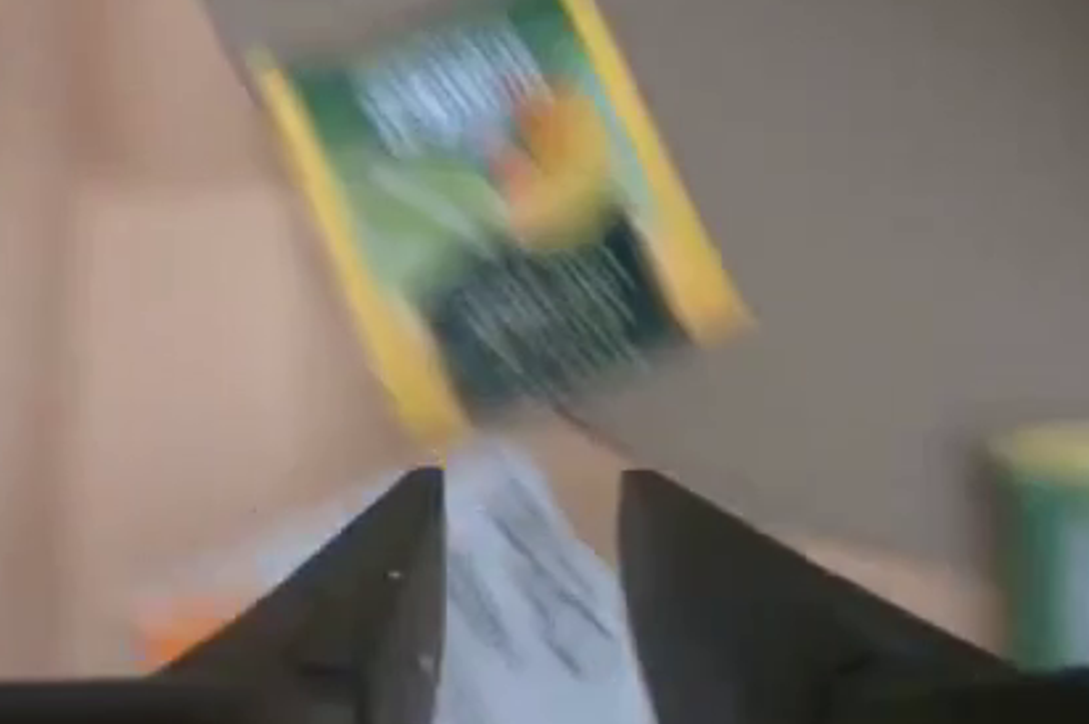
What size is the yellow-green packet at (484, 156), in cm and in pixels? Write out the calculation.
Physical size ≈ 7.7 cm
Endpoints: (430, 23), (579, 387)
Apparent size = √((579 − 430)² + (387 − 23)²) = 393 px
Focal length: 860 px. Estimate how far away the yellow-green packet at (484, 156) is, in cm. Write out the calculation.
Depth = focal length × physical size ÷ apparent size = 860 × 7.7 ÷ 393 = 16.8 cm
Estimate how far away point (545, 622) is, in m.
0.155
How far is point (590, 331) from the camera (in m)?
0.157
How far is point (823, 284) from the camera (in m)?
0.162
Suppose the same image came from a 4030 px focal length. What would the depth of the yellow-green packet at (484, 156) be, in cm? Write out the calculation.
Depth = focal length × physical size ÷ apparent size = 4030 × 7.7 ÷ 393 = 79.0 cm
